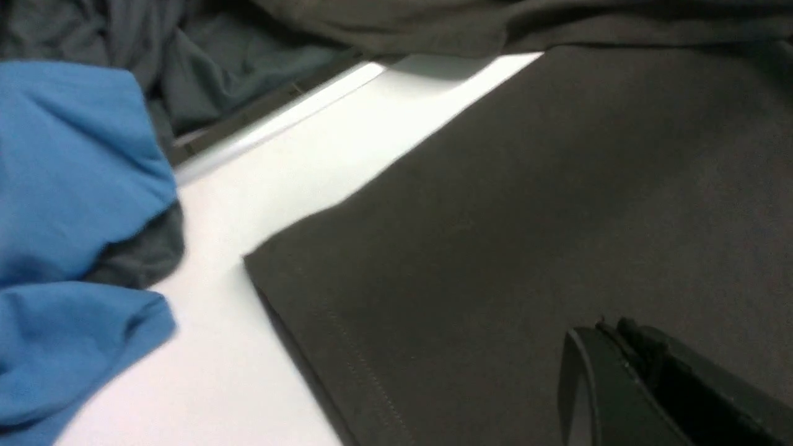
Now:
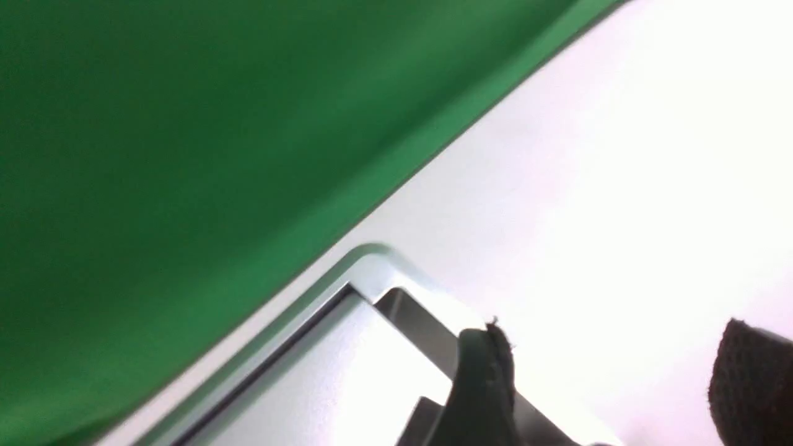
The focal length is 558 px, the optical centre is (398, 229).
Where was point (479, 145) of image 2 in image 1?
out of view
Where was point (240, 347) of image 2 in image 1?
out of view
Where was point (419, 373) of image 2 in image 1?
out of view
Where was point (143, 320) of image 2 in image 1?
out of view
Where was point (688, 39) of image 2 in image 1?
out of view
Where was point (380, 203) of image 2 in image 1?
out of view
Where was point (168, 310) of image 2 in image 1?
out of view
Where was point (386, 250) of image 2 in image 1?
out of view
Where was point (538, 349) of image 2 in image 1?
out of view
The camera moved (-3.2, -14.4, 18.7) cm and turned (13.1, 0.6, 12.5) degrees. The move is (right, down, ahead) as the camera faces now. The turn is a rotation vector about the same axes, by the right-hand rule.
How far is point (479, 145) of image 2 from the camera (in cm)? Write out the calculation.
In image 1: out of view, so can't triangulate
Depth by eye ≈ 22.8 cm
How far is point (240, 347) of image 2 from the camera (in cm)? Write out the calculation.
In image 1: out of view, so can't triangulate
Depth by eye ≈ 18.8 cm
